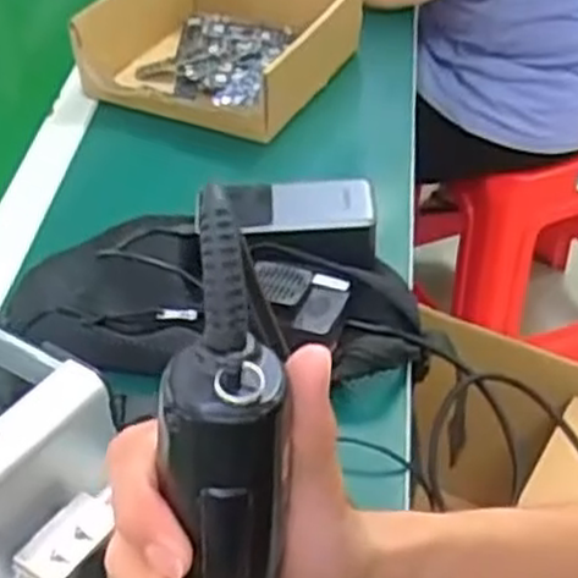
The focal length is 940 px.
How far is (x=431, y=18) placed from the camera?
1.22 m

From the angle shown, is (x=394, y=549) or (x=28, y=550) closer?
(x=394, y=549)

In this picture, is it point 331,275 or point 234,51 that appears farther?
point 234,51

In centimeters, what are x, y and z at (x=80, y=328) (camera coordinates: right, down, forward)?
(-14.4, 2.7, 64.5)

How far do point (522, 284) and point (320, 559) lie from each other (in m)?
1.24

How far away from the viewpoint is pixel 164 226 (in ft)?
2.44

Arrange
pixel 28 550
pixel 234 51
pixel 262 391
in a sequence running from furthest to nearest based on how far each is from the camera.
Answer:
pixel 234 51
pixel 28 550
pixel 262 391

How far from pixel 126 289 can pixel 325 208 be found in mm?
158

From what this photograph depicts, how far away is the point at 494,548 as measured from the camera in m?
0.36

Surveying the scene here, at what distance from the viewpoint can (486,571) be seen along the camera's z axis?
1.170 feet

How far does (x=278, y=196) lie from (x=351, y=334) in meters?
0.12

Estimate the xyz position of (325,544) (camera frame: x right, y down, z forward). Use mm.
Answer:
(12, 84, 303)

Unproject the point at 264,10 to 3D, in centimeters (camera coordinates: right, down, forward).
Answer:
(-2.8, -31.5, 109.2)

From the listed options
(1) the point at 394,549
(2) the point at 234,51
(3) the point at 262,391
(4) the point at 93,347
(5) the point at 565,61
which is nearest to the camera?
(3) the point at 262,391

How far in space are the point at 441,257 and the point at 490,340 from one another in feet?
2.67

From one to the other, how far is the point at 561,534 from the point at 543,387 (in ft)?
2.78

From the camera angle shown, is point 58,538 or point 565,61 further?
point 565,61

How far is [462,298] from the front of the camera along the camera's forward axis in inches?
59.59

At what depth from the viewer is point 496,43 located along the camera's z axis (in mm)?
1201

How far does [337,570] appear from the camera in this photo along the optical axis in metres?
0.32

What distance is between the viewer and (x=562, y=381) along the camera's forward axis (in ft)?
3.92

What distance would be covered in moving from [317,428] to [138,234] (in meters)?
0.49

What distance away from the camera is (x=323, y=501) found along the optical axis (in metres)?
0.29
